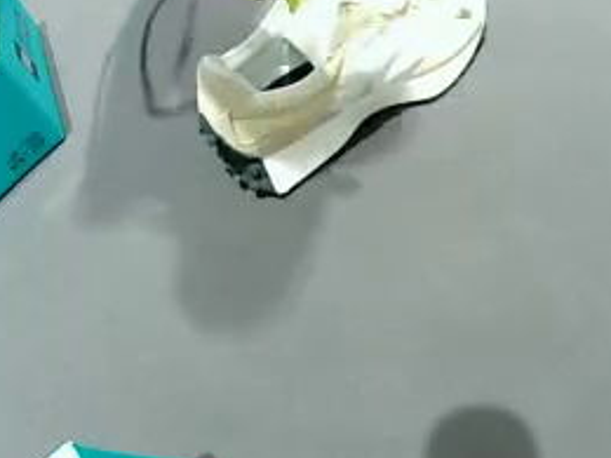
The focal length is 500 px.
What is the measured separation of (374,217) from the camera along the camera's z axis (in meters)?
0.372

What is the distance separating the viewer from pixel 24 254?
1.508ft

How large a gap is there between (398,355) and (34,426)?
319mm

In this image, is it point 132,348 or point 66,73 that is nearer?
point 132,348

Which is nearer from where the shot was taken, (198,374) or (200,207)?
(198,374)

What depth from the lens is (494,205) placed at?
1.161 ft

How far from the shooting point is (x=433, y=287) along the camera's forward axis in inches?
13.17

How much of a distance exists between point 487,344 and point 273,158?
0.688 ft

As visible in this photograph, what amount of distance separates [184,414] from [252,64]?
267 millimetres

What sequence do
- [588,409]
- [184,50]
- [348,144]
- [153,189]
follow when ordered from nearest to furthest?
1. [588,409]
2. [348,144]
3. [153,189]
4. [184,50]

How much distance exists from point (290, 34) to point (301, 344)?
0.798 feet

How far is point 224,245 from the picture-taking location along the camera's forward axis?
1.293 feet

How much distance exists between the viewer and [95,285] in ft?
1.353

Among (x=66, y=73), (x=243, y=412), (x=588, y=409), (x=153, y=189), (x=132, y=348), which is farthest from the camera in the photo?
(x=66, y=73)

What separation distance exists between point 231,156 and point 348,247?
0.118 metres

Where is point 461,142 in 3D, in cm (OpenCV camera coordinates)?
(12.3, -7.4, 38.8)

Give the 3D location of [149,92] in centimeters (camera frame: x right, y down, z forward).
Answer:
(-17.4, -15.4, 51.8)

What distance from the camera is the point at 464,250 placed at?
1.123 ft

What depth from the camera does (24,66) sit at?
19.63 inches

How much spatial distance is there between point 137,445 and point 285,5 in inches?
13.90

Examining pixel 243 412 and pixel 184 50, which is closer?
pixel 243 412

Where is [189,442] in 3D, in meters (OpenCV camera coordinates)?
(-0.088, 0.146, 0.325)

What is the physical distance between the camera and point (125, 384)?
0.360 meters
